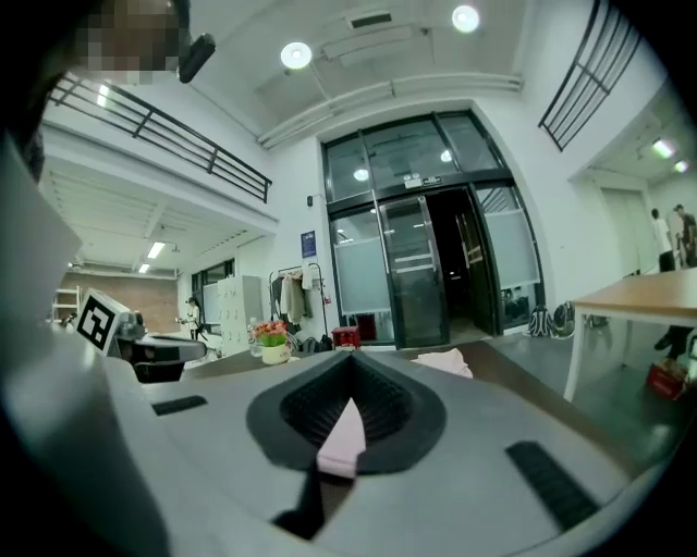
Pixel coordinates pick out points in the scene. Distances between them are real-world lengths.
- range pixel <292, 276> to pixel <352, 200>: 1.70m
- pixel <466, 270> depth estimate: 2.64m
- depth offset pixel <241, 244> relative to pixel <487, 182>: 1.29m
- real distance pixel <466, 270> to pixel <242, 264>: 4.67m
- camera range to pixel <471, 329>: 2.53m
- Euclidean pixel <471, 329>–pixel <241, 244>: 5.14m
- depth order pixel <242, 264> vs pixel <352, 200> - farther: pixel <242, 264>
